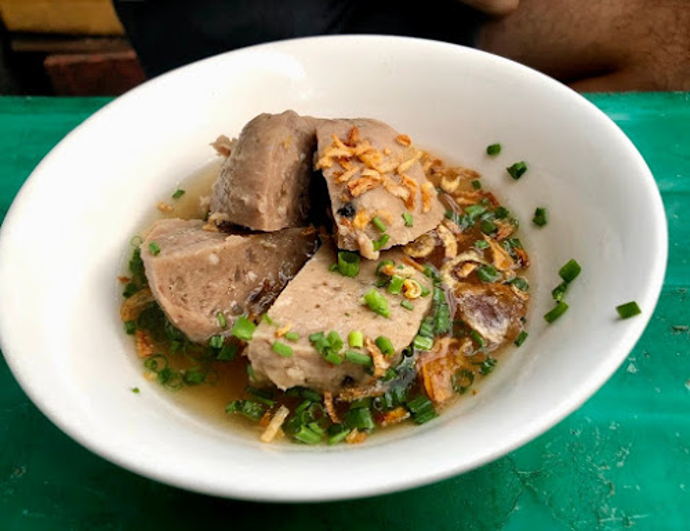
Please work out how wide the sliced meatball at (338,316) is. Round it. Tell me briefly.
Answer:
It's about 3 centimeters across.
Figure out the length of the sliced meatball at (338,316). Round it. Tell me briefly.
Answer:
About 5 centimeters.
